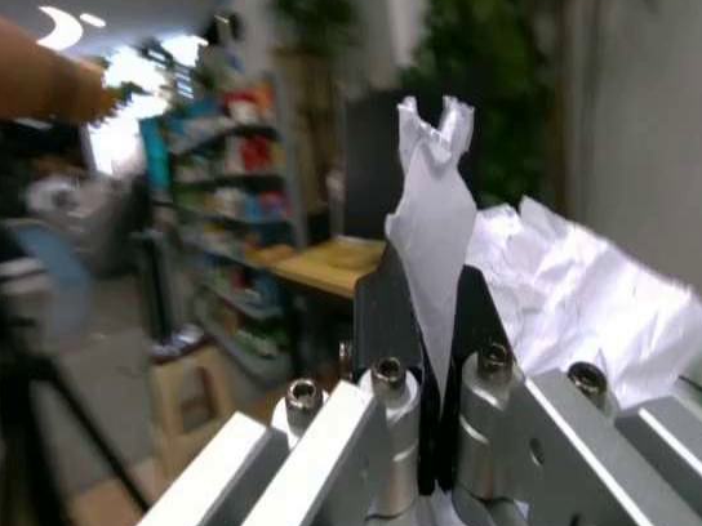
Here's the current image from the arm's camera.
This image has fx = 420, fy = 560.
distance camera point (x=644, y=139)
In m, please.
Measured from the camera, point (x=644, y=139) is 2.17 meters away.
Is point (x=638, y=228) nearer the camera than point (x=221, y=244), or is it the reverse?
Of point (x=638, y=228) and point (x=221, y=244), the lower depth value goes to point (x=638, y=228).
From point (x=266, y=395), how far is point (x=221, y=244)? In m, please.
The distance separating point (x=266, y=395) and point (x=221, y=244) is roughly 1.22 meters.
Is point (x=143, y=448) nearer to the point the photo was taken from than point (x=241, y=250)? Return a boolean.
true
